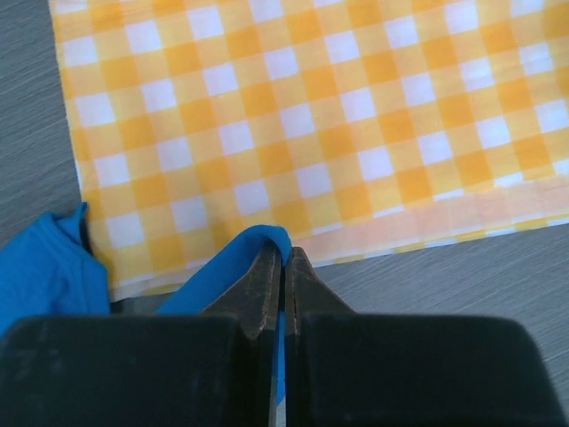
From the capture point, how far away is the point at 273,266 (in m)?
0.115

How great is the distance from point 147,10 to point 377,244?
0.270m

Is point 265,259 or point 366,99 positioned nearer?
point 265,259

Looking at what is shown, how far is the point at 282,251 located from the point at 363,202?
0.613 feet

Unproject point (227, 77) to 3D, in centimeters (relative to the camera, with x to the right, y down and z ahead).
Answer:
(-4.7, -11.2, 30.7)

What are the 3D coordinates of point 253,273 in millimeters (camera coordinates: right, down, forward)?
(-9, 17, 109)

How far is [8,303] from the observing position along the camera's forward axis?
0.261 metres

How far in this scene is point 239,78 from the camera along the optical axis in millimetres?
307

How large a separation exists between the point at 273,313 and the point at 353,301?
9.40 inches

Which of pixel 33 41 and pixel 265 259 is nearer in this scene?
pixel 265 259

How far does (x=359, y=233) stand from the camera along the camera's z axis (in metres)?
0.305

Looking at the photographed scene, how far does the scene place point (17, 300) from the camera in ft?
0.860

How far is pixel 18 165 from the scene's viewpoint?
12.24 inches

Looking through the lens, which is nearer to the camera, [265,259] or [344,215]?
[265,259]

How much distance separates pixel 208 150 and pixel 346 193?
11.8 cm

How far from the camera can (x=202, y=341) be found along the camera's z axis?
34mm

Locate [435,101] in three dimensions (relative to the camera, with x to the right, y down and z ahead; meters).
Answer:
(0.125, -0.093, 0.307)

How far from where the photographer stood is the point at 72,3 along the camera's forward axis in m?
0.309

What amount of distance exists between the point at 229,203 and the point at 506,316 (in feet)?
0.813

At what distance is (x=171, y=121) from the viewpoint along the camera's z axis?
1.007ft

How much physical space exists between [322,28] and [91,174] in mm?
225
